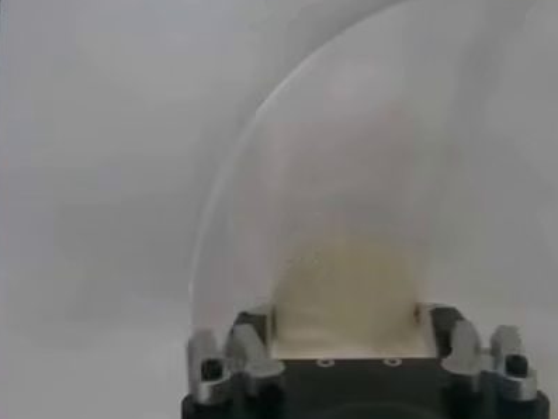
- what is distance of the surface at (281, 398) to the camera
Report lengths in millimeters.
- roughly 146 mm
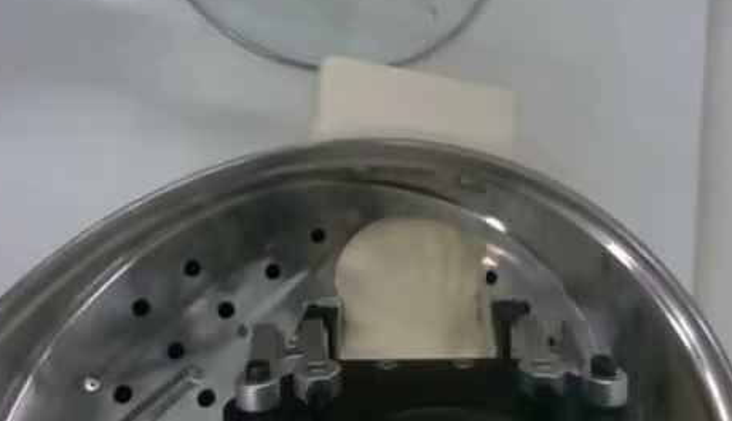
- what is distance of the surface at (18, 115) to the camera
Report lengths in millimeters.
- roughly 350 mm
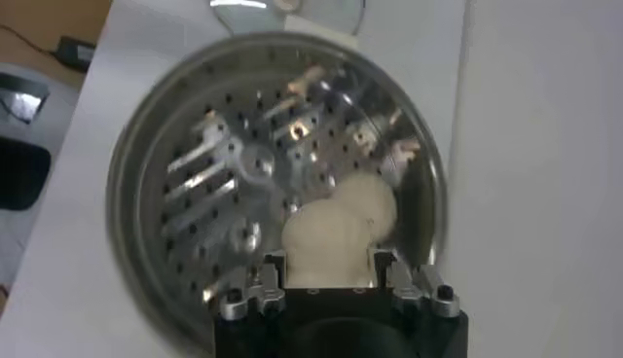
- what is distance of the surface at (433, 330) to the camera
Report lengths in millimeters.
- roughly 138 mm
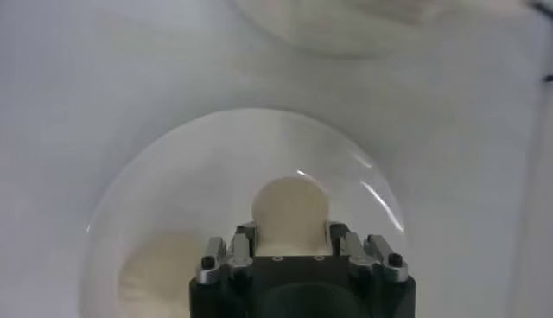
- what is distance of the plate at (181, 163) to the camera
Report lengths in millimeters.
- roughly 260 mm
